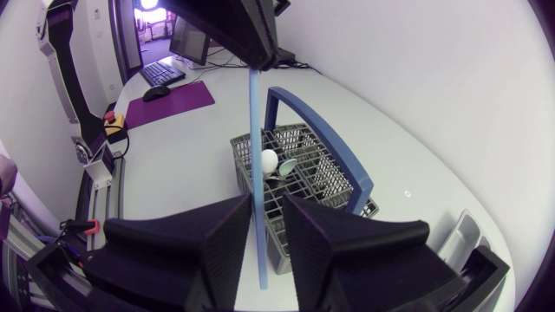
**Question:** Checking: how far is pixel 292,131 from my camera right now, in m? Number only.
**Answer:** 0.358

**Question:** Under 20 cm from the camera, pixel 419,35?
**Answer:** No

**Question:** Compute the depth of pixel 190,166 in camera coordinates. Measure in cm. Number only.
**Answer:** 43.8

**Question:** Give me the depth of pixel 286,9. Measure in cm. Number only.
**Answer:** 98.6

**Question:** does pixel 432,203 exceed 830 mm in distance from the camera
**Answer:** No

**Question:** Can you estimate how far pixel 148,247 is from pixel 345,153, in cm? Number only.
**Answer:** 17.0

